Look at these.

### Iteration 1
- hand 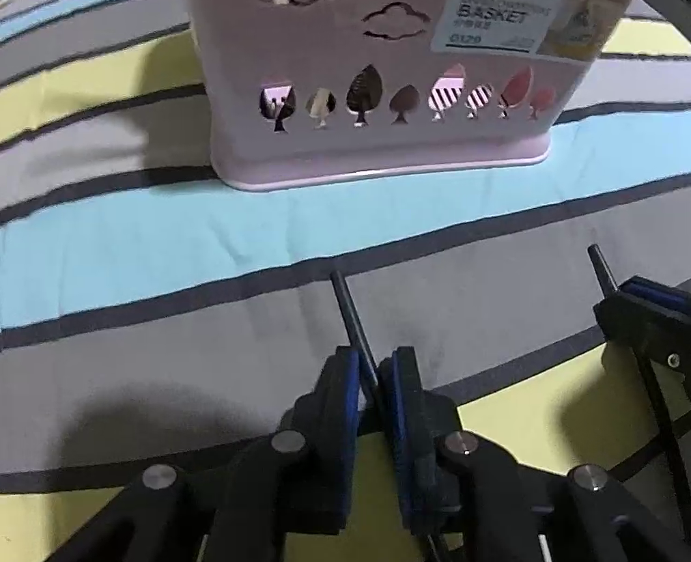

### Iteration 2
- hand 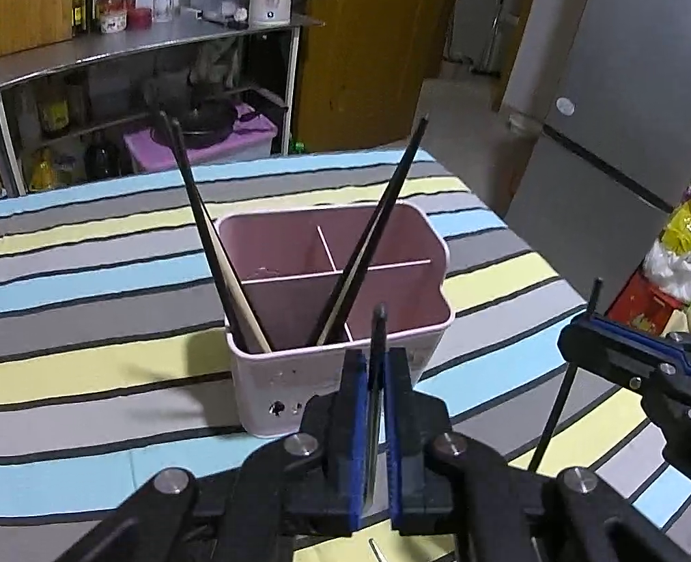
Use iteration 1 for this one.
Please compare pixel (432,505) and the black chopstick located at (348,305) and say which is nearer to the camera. Pretty sure it's pixel (432,505).
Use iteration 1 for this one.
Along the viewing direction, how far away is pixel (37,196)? Around 5.4 inches.
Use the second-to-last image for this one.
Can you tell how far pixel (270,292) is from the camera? 5.2 inches.
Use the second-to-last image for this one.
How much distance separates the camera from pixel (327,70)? 4.3 inches or so.
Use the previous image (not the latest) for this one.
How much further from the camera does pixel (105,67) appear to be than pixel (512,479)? 3.9 inches.
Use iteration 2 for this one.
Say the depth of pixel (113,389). About 11.9 inches from the camera.
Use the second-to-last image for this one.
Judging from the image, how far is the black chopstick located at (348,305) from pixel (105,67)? 6.8 inches
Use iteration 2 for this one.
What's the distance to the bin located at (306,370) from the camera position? That's 10.1 inches.
